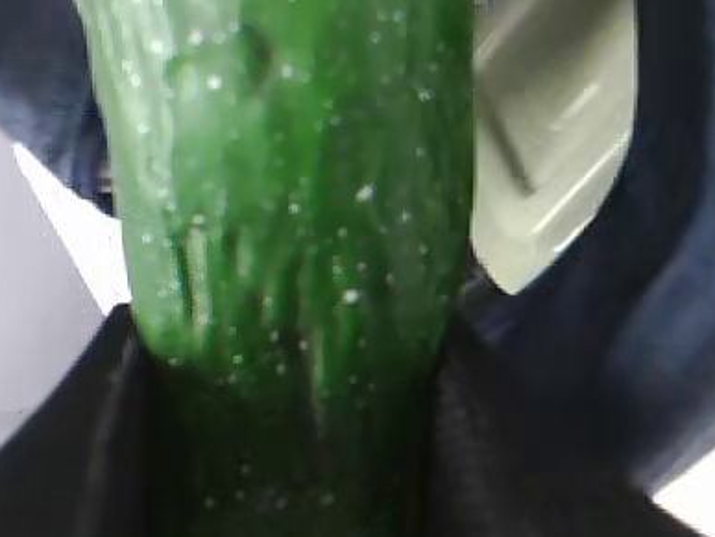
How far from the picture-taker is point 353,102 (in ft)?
0.258

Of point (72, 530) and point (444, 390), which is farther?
point (444, 390)

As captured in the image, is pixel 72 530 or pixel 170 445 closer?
pixel 72 530

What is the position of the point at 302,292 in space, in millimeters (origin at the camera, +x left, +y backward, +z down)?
(5, -85, 2)

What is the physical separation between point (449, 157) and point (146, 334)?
3.6 centimetres

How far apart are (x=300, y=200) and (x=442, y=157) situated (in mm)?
15

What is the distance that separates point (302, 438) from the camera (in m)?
0.092

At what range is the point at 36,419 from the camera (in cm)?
8.8

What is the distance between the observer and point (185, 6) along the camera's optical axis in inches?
2.89

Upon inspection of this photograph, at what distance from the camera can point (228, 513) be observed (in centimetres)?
9.5

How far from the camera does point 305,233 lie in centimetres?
8.3

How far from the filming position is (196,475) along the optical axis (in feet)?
0.308

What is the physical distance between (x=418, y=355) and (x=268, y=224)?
25 mm

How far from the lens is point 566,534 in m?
0.073

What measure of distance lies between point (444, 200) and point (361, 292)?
12 mm

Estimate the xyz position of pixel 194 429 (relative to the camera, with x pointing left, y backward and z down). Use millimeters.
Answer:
(16, -92, 16)

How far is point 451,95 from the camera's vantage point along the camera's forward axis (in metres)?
0.084

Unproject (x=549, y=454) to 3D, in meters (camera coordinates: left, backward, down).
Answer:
(-0.017, -0.085, 0.016)

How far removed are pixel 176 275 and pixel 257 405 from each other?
1.5 centimetres

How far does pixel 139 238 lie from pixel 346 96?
0.081ft
